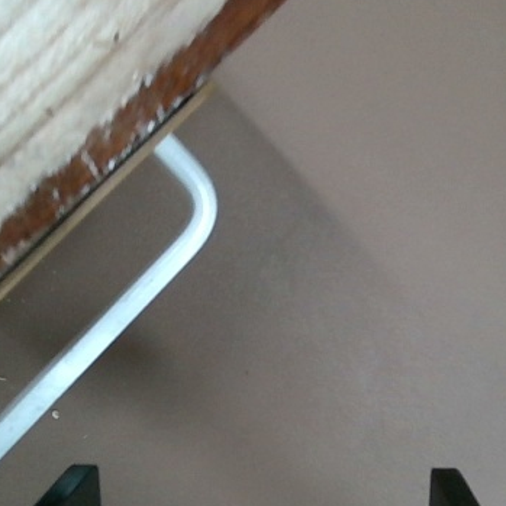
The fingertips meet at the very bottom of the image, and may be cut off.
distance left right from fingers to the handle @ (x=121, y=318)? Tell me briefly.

Roughly 86 millimeters left for the handle @ (x=121, y=318).

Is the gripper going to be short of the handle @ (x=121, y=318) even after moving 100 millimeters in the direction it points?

Yep

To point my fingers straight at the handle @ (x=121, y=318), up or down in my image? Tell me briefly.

Up, as the camera sees it.

